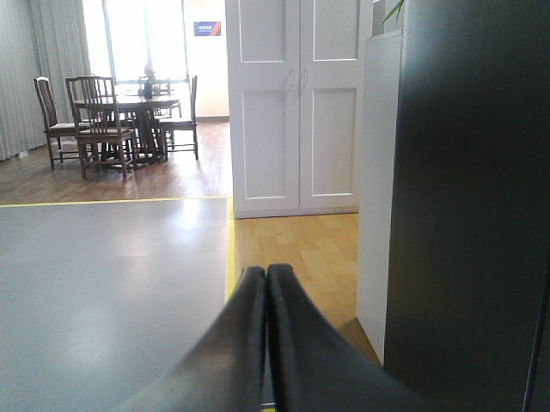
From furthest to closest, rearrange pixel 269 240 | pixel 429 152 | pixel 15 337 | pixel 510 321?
pixel 269 240 → pixel 15 337 → pixel 429 152 → pixel 510 321

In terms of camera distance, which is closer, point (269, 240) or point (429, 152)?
point (429, 152)

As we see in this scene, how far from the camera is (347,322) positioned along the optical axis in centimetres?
163.6

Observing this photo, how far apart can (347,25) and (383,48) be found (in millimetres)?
1292

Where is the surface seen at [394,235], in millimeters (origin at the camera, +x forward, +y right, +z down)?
(1172, 359, 129)

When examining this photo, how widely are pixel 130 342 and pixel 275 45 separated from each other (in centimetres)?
173.8

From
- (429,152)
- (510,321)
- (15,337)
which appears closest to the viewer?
(510,321)

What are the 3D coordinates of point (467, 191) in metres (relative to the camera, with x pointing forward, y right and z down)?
(0.760, 0.362, 0.005)

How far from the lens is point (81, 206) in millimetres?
3372

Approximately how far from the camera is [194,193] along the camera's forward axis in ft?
11.27

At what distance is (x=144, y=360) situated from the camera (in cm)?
152.5

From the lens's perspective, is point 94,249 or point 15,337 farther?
point 94,249

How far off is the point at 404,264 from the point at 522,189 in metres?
0.53

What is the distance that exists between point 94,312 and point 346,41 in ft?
6.39

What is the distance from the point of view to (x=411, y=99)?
0.98 metres

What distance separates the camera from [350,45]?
2481 millimetres

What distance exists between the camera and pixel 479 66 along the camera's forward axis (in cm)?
70.4

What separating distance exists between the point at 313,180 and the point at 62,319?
5.163 feet

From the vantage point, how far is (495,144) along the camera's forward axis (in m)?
0.67

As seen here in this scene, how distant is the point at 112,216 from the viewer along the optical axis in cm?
308.6

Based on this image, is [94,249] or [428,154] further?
[94,249]

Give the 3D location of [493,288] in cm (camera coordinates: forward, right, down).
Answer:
(68.0, 36.6, 15.9)

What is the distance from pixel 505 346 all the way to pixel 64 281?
203.1cm
